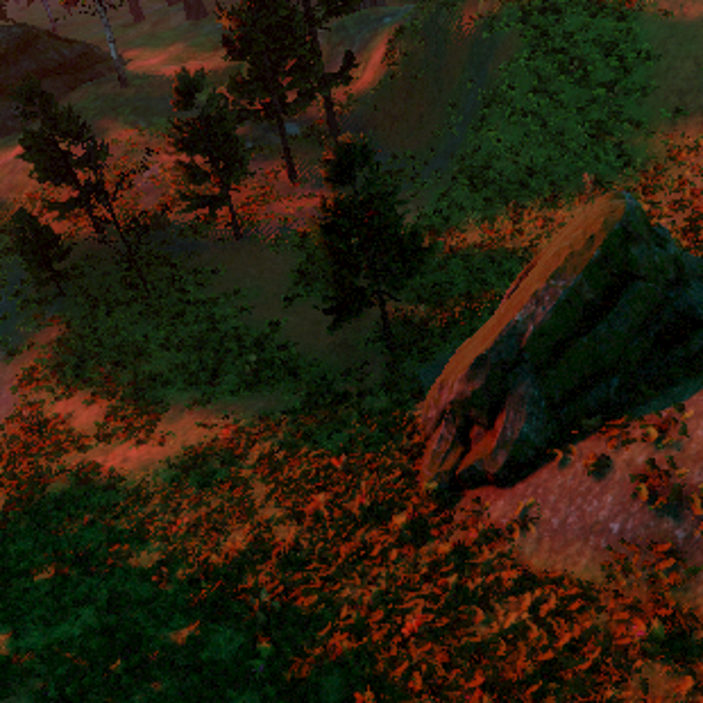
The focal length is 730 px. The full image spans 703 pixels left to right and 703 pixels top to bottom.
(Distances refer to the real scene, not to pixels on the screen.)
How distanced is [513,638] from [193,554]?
7322 millimetres

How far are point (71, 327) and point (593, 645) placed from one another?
2163 centimetres

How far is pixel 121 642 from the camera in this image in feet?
42.2

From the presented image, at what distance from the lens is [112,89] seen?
134 feet

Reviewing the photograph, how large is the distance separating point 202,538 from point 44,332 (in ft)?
47.2

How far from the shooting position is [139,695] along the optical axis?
464 inches

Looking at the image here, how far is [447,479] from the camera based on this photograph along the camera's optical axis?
13611 millimetres

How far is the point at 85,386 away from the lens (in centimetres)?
2288

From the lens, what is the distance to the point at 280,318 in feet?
77.8

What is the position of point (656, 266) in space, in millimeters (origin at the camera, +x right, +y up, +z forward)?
(5129, 1357, 12351)

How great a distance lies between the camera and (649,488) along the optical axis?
10.5 metres

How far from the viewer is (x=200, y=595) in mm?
13020

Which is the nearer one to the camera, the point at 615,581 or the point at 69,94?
the point at 615,581

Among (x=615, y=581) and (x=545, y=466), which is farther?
(x=545, y=466)

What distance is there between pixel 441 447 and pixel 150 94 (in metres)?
31.9

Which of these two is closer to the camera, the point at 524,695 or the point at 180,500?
the point at 524,695

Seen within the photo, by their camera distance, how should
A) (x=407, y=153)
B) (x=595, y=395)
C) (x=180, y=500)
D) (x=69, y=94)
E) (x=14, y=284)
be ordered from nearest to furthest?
1. (x=595, y=395)
2. (x=180, y=500)
3. (x=14, y=284)
4. (x=407, y=153)
5. (x=69, y=94)

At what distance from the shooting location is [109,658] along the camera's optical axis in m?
12.7

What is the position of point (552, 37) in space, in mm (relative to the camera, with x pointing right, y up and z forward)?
(7019, 10778, 26553)

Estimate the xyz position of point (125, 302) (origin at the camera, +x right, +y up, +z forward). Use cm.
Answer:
(-806, 158, 2634)

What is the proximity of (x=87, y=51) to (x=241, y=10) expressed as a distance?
18.4 metres

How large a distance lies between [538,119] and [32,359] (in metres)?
19.3

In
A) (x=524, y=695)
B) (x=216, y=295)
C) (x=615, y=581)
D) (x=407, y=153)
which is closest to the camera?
(x=524, y=695)
